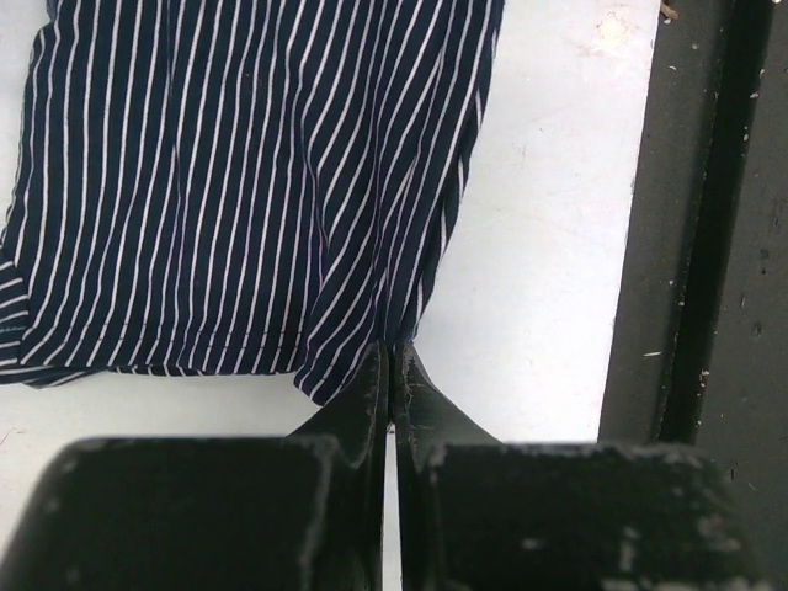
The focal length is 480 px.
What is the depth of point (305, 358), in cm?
18.5
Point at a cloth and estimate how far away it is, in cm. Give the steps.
Location: (241, 177)
Endpoints: (18, 178), (458, 204)
Apparent size = sqrt((458 - 18)**2 + (204 - 178)**2) = 441 px
Actual size ~ 16.2 cm
Depth = focal length * actual size / apparent size = 480 * 16.2 / 441 = 17.6 cm
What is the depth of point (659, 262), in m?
0.194
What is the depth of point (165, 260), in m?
0.182
